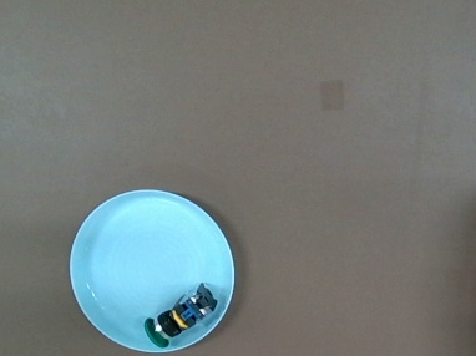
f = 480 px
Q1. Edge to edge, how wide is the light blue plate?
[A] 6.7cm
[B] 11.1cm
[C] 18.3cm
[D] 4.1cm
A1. [C]

